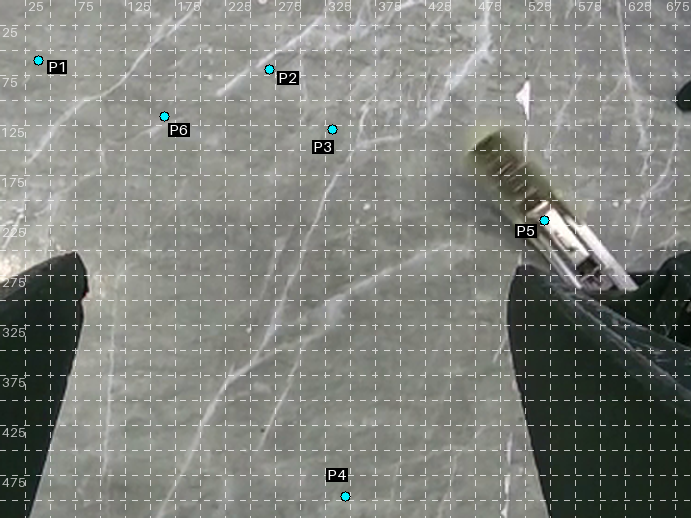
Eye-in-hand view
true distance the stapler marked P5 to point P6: 221 mm
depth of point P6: 375 mm
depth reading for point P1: 356 mm
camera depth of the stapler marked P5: 423 mm
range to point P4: 379 mm
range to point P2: 400 mm
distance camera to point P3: 409 mm
